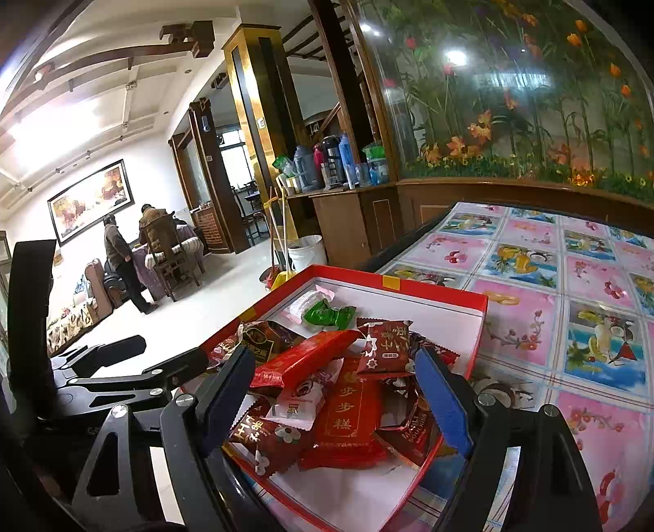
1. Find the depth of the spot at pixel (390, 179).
1.43 m
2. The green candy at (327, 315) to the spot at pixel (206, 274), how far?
3.42 m
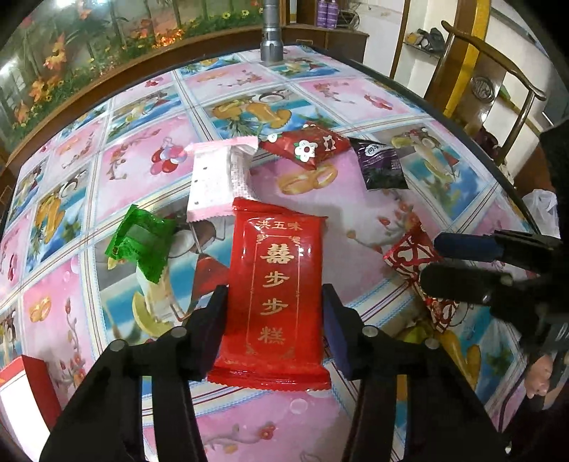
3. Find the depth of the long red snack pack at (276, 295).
0.11 m
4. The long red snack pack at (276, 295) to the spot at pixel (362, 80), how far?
0.39 m
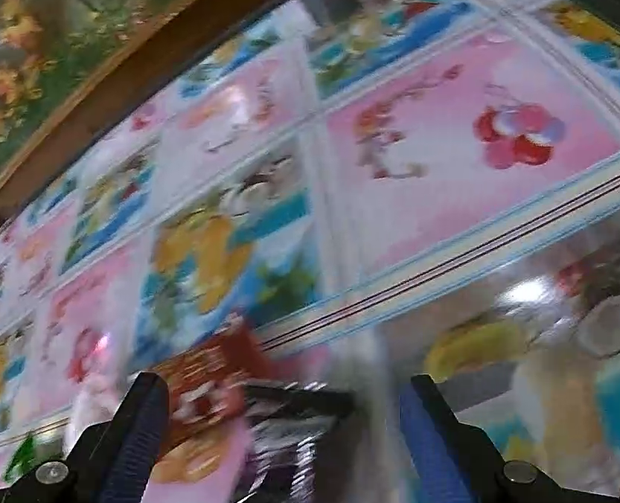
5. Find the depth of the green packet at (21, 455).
0.23 m
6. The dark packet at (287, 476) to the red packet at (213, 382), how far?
0.06 m
